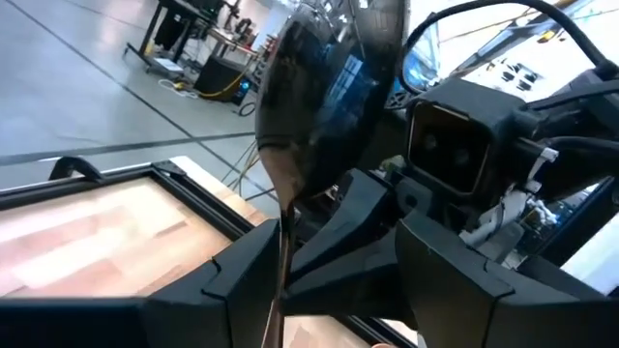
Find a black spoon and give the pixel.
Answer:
(324,97)

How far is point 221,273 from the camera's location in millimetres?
67

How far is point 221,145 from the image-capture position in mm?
3695

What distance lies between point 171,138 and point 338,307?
334.2 cm

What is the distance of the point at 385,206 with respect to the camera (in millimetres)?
174

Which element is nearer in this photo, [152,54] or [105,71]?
[105,71]

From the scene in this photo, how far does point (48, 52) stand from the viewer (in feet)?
10.432

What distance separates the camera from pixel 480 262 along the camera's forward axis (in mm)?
73

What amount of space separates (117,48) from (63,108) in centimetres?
247.5

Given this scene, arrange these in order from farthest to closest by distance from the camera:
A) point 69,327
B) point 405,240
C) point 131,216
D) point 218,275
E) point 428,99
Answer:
point 131,216 > point 428,99 > point 405,240 > point 218,275 > point 69,327

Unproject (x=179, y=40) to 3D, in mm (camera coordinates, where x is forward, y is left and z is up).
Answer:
(4511, 1926, 1988)

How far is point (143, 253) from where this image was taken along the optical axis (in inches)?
20.24

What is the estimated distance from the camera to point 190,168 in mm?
823

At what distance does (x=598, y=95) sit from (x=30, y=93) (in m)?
3.318

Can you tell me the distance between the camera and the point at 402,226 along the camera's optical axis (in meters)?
0.101

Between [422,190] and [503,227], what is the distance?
7.8 centimetres

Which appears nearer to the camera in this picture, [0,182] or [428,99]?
[428,99]

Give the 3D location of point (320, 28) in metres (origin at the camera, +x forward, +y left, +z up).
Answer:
(0.114, -0.003, 0.054)
